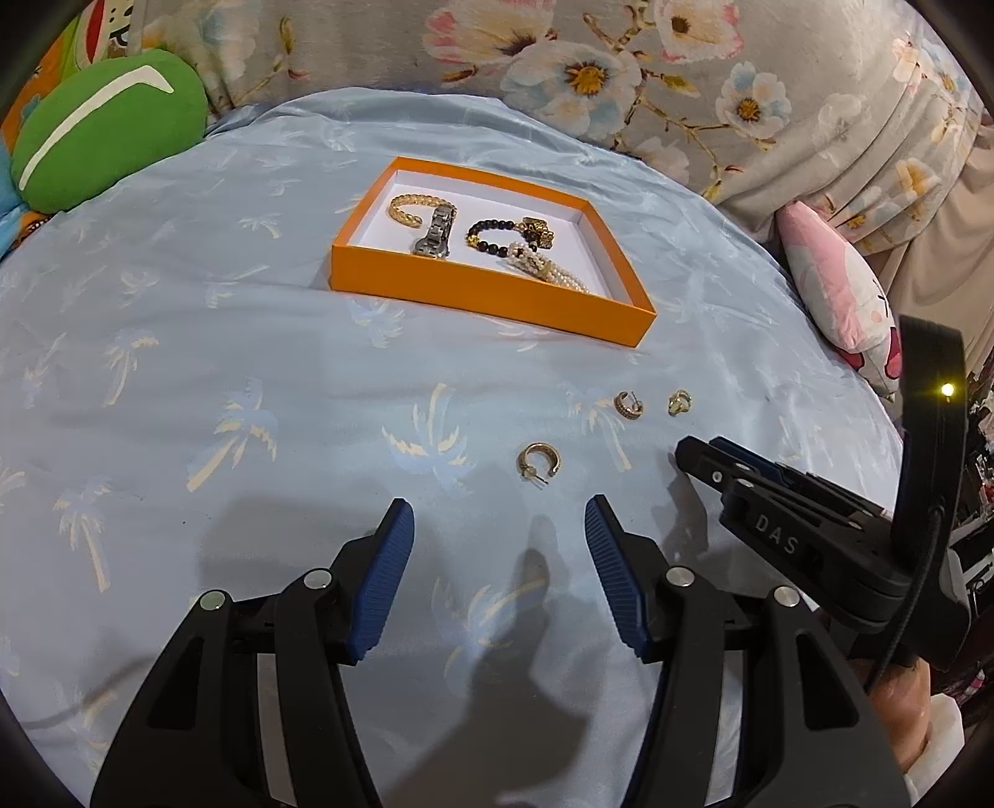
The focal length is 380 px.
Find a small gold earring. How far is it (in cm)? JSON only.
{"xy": [529, 472], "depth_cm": 16.3}
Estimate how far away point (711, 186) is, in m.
0.578
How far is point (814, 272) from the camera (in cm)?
48.6
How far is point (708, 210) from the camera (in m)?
0.581
